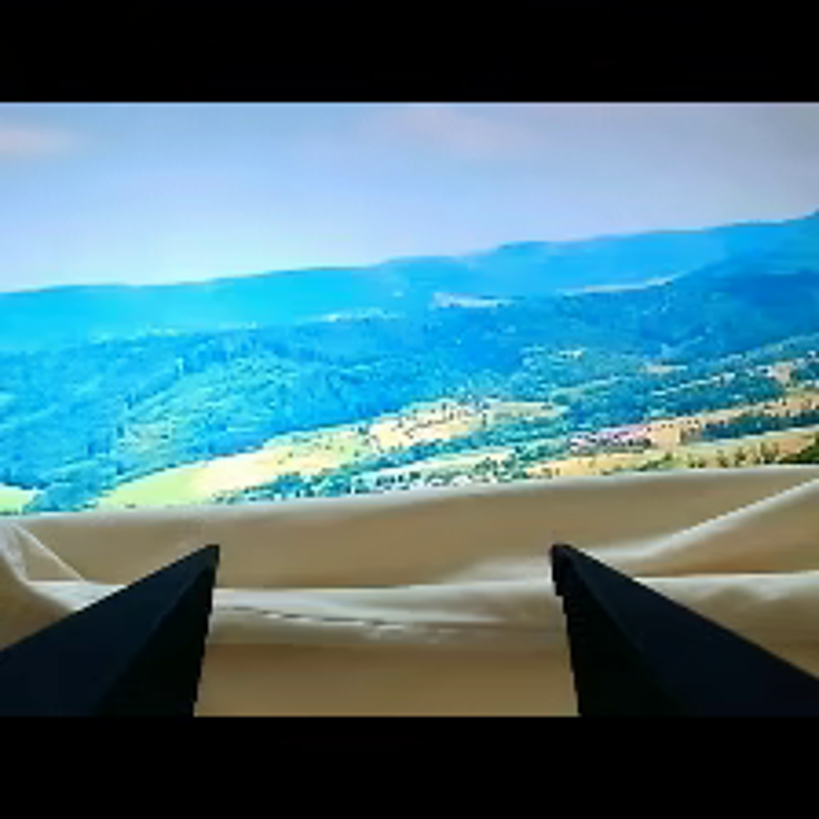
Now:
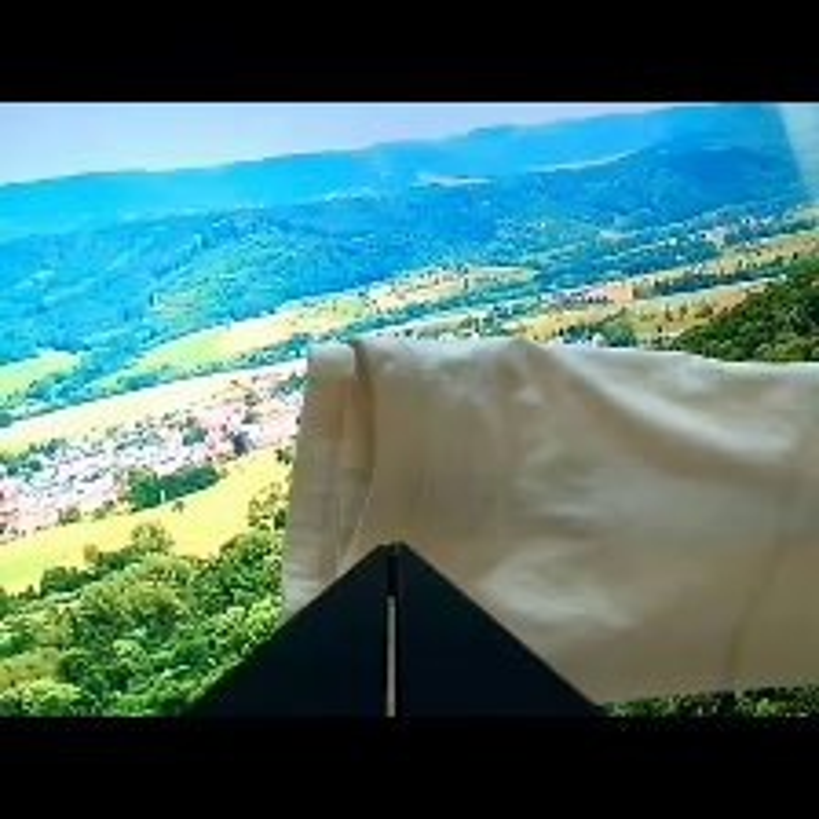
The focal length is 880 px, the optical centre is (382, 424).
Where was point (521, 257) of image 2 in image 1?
[550, 391]
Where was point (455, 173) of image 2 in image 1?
[478, 294]
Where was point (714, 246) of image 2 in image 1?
[778, 384]
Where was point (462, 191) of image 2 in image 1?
[484, 315]
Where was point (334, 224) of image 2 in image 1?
[335, 349]
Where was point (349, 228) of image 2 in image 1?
[352, 354]
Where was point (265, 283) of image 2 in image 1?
[252, 414]
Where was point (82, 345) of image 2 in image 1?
[38, 480]
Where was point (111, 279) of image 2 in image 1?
[78, 406]
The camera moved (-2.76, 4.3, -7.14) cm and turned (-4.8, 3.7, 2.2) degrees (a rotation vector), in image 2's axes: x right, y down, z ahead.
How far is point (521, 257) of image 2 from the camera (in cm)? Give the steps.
Match in image 1: (550, 391)
Lens distortion: small
Without the rotation = (550, 391) rotated by (4.8, -3.7, -2.2) degrees = (490, 312)
Disparity in y = 312 - 257 = 55 px
Pixels from centre = 312 - 424 = -112 px
Depth = (focal length · move down - pixels from centre · move ahead) / disparity = (880 · 4.3 - (-112) · (-7.14)) / 55 = (3784 - 799.68) / 55 = 2984.32 / 55 = 54.3 cm
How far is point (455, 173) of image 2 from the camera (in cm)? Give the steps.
Match in image 1: (478, 294)
Lens distortion: small
Without the rotation = (478, 294) rotated by (4.8, -3.7, -2.2) degrees = (415, 216)
Disparity in y = 216 - 173 = 43 px
Pixels from centre = 216 - 424 = -208 px
Depth = (focal length · move down - pixels from centre · move ahead) / disparity = (880 · 4.3 - (-208) · (-7.14)) / 43 = (3784 - 1485.12) / 43 = 2298.88 / 43 = 53.5 cm
